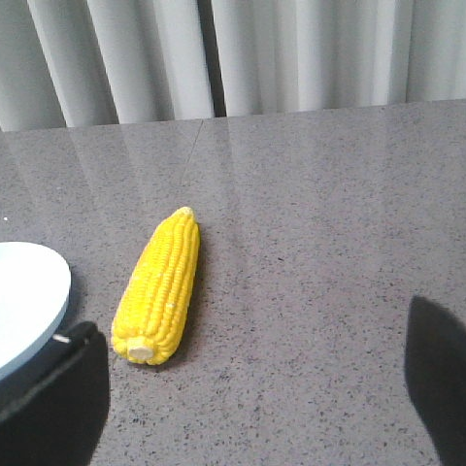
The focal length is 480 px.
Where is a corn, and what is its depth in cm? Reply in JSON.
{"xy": [150, 316], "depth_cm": 33.6}
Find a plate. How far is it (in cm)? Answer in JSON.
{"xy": [6, 290], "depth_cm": 43.6}
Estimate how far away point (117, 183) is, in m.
0.599
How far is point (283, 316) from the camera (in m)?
0.381
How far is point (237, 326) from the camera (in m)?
0.377
